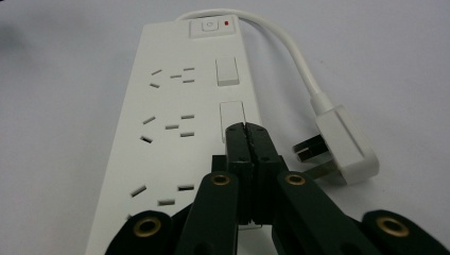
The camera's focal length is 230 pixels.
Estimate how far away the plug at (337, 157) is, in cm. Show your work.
Real size ≈ 3.6 cm
Opposite edges: (317, 117), (350, 183)
Size in the image = √((350 - 317)² + (183 - 117)²) = 74 px
Distance = focal length × real size / size in the image = 230 × 3.6 / 74 = 11.2 cm
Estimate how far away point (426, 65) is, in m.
0.182
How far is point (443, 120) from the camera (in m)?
0.150
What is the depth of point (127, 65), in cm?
20.9
